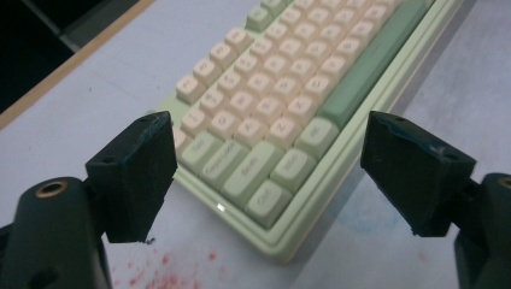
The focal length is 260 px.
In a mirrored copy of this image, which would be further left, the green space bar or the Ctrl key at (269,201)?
the green space bar
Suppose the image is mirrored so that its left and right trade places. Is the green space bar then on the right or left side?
left
